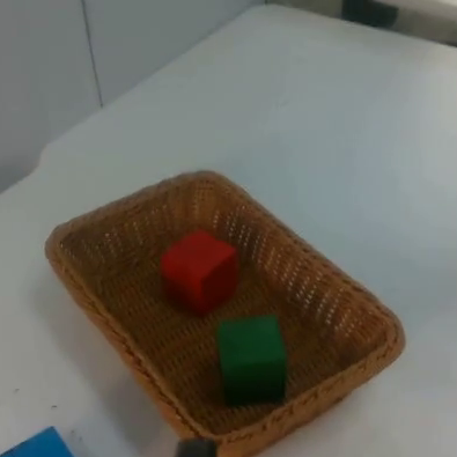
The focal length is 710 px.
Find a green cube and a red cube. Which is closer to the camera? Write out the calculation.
Green cube: pixel (249, 341), depth ≈ 54.8 cm
Red cube: pixel (200, 263), depth ≈ 61.6 cm
Comparison: 54.8 < 61.6
Closer to the camera: green cube
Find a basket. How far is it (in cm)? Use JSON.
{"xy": [341, 336], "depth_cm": 59.7}
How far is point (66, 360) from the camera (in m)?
0.627
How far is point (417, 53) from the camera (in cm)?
99.2
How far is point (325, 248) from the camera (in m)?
0.712
